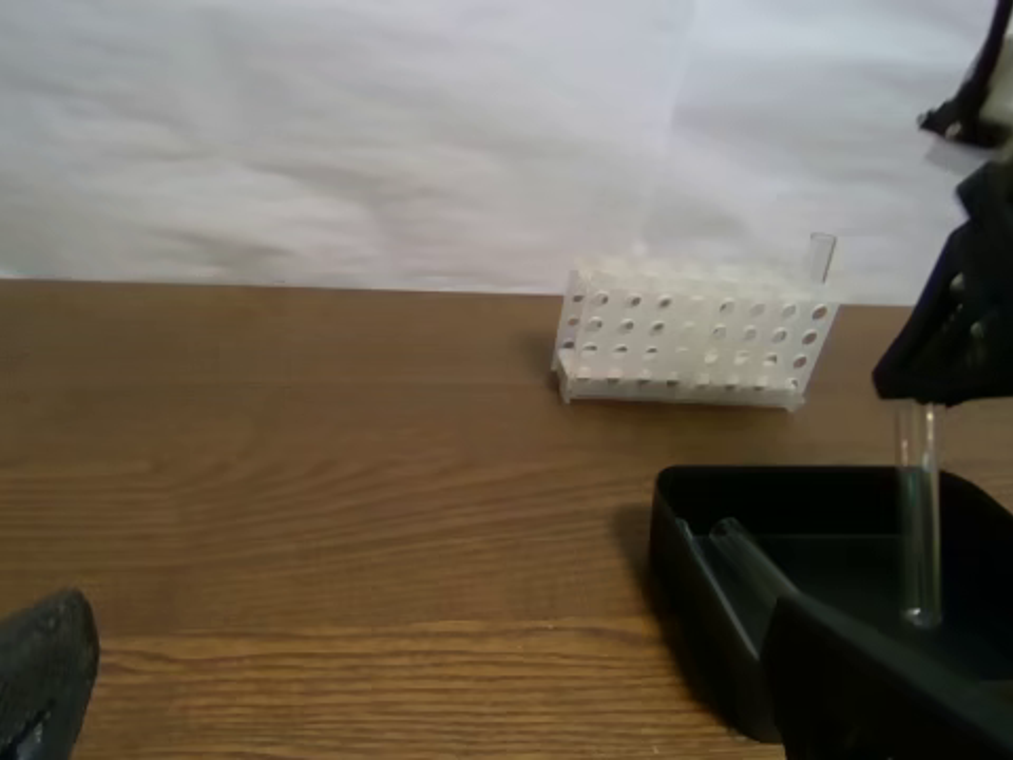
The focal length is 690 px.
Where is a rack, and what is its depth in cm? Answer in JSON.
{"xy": [693, 334], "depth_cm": 47.6}
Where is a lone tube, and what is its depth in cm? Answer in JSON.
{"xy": [819, 254], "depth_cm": 66.4}
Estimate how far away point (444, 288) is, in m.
0.644
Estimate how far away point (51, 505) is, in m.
0.357
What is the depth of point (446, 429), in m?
0.446
